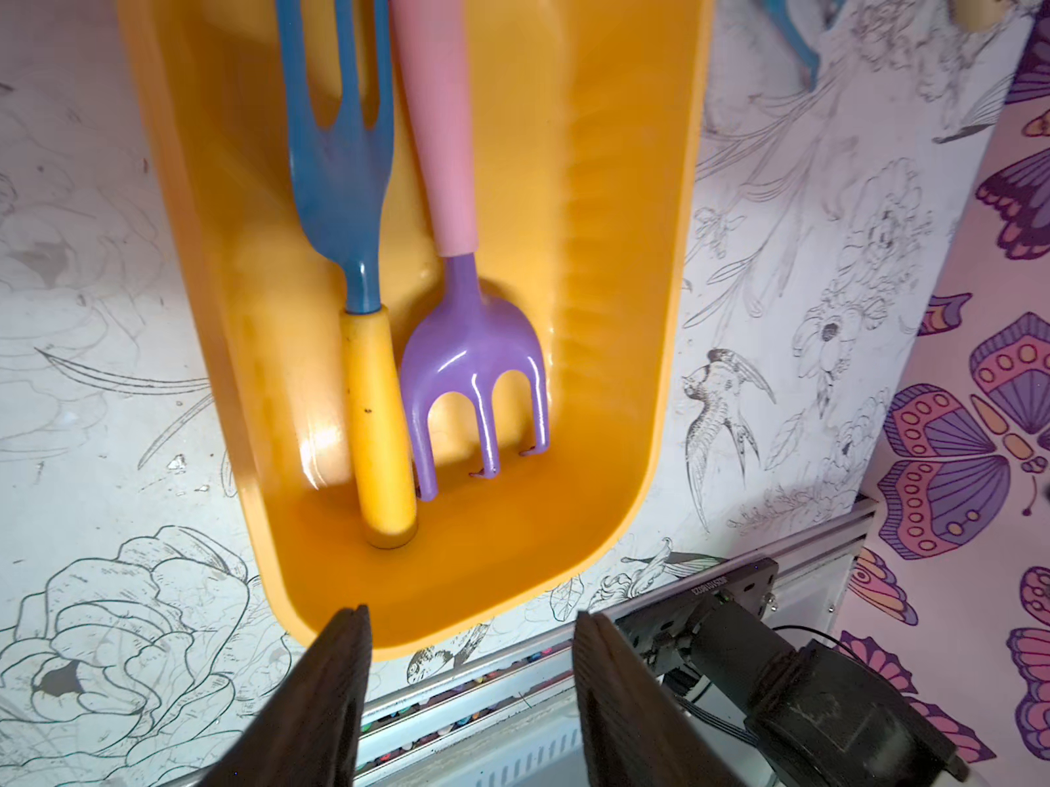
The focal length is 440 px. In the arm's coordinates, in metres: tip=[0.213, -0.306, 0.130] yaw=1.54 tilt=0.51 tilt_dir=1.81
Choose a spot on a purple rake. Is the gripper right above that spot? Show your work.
Purple rake: at (472, 361)
Spot straight below the gripper: (364, 454)
Offset right in the image ~ 0.049 m
Offset up in the image ~ 0.028 m
Image right, in the arm's axes = (cos(yaw), sin(yaw)) = (cos(1.54), sin(1.54)) = (0.031, 1.000)
Image up, in the arm's axes = (-sin(yaw), cos(yaw)) = (-1.000, 0.031)
Move = offset right * image right + offset up * image up = 0.049 * (0.031, 1.000) + 0.028 * (-1.000, 0.031) = (-0.026, 0.050) m
New position = tip + move = (0.213, -0.306) + (-0.026, 0.050) = (0.187, -0.256) m
Length of the move = sqrt((-0.026)**2 + 0.050**2) = 0.056 m
Lined up (within 0.02 m)? 0.056 >= 0.02, so no
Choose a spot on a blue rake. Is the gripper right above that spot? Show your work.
Blue rake: at (336, 170)
Spot straight below the gripper: (364, 454)
Offset right in the image ~ -0.002 m
Offset up in the image ~ 0.093 m
Image right, in the arm's axes = (cos(yaw), sin(yaw)) = (cos(1.54), sin(1.54)) = (0.031, 1.000)
Image up, in the arm's axes = (-sin(yaw), cos(yaw)) = (-1.000, 0.031)
Move = offset right * image right + offset up * image up = -0.002 * (0.031, 1.000) + 0.093 * (-1.000, 0.031) = (-0.093, 0.001) m
New position = tip + move = (0.213, -0.306) + (-0.093, 0.001) = (0.120, -0.305) m
Length of the move = sqrt((-0.093)**2 + 0.001**2) = 0.093 m
Lined up (within 0.02 m)? 0.093 >= 0.02, so no
